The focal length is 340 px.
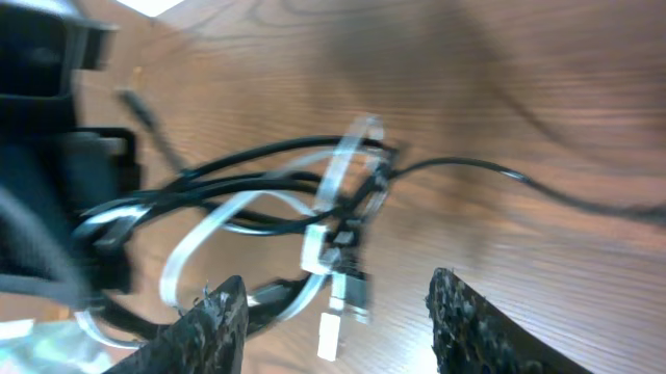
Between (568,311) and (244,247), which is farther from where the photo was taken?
(244,247)

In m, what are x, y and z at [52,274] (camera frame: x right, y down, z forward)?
(-0.102, 0.033, 0.123)

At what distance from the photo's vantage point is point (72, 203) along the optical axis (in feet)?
0.441

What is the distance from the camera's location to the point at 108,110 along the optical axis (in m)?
0.868

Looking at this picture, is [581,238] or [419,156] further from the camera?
[419,156]

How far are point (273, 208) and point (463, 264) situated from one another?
0.782 ft

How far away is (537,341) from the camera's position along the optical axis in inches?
2.46

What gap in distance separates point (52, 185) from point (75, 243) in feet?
0.103

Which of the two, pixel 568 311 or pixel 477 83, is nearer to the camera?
pixel 568 311

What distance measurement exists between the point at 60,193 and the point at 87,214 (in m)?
0.017

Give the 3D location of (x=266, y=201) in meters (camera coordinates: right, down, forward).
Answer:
(-0.080, 0.020, 0.428)

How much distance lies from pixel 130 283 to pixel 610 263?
25.3cm

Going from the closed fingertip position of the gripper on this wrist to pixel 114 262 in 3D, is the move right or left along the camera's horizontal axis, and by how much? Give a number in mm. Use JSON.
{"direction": "left", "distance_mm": 80}

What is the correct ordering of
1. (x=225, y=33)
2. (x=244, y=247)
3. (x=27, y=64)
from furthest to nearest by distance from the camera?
(x=225, y=33)
(x=244, y=247)
(x=27, y=64)

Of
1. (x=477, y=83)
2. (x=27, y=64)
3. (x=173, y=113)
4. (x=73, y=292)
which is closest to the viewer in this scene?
(x=73, y=292)

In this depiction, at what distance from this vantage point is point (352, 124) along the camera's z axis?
35.2cm

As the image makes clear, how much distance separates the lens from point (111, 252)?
0.124 meters

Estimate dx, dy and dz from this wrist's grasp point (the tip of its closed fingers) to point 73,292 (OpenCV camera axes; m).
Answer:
(-0.090, 0.003, 0.023)

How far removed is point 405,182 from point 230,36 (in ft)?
1.404

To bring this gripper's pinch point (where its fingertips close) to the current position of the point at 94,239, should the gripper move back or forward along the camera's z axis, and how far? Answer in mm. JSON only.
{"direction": "forward", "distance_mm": 29}

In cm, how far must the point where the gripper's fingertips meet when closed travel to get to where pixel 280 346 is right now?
31.9

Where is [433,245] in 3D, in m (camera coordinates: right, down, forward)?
(0.084, 0.049, 0.274)

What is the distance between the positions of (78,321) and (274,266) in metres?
0.802

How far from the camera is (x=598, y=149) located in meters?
0.211

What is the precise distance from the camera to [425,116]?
0.296 m

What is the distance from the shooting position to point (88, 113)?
0.843 meters

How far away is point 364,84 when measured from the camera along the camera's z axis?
349 millimetres
